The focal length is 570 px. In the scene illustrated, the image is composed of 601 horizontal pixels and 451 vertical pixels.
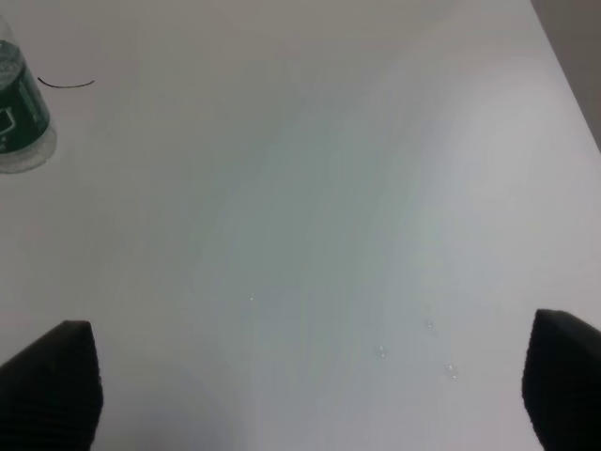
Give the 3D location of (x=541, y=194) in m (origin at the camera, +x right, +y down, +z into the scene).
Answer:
(0.175, -0.023, 0.422)

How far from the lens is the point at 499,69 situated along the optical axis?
510 mm

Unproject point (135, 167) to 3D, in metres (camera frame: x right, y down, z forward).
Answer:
(-0.126, -0.044, 0.435)

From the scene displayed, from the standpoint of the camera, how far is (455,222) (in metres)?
0.406

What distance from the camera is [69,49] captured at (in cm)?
51.9

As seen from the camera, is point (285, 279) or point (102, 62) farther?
point (102, 62)

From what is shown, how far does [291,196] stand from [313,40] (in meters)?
0.189

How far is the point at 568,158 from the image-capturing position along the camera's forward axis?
1.461 ft

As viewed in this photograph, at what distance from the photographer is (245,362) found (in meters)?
0.341

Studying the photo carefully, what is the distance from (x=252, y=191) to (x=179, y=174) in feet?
0.189

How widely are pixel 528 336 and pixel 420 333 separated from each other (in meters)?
0.065

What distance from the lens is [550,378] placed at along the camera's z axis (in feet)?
0.353

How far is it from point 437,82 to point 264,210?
204mm

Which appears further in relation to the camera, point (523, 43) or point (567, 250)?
point (523, 43)

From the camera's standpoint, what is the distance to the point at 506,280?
0.378 m

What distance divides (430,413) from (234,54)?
352mm

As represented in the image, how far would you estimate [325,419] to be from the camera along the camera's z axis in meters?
0.321

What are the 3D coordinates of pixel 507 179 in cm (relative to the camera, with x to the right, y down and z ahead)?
(15.3, -3.4, 43.1)

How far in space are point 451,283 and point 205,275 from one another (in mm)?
162

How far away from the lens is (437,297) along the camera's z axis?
14.54 inches

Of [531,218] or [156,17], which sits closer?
[531,218]
